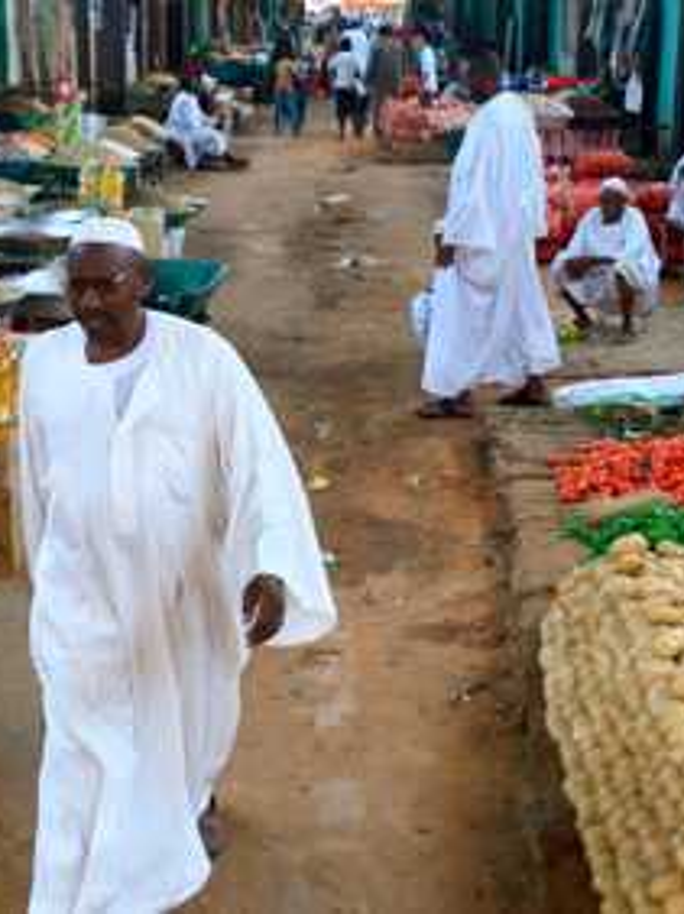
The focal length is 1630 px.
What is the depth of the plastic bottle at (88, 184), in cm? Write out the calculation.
Edges: (90, 162), (87, 207)
Real size ≈ 33.8 cm
Size in the image = √((90 - 87)² + (207 - 162)²) = 45 px
Depth = focal length × real size / size in the image = 1630 × 33.8 / 45 = 1224.3 cm
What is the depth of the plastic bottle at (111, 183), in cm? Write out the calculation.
Edges: (113, 160), (111, 213)
Real size ≈ 38.6 cm
Size in the image = √((113 - 111)² + (213 - 160)²) = 53 px
Depth = focal length × real size / size in the image = 1630 × 38.6 / 53 = 1187.1 cm
